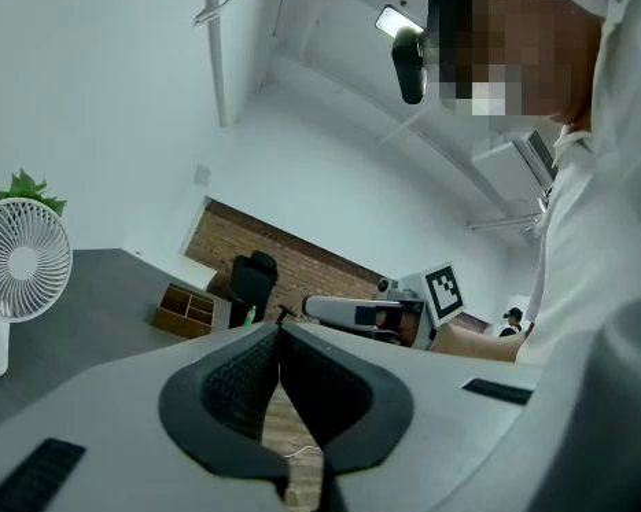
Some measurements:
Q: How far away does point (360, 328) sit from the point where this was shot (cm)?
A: 23.5 cm
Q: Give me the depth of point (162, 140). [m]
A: 0.888 m
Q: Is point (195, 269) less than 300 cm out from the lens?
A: yes
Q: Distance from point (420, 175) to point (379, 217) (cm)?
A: 105.1 cm
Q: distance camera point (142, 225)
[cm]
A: 112.3 cm
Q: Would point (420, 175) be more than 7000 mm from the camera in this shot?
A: no
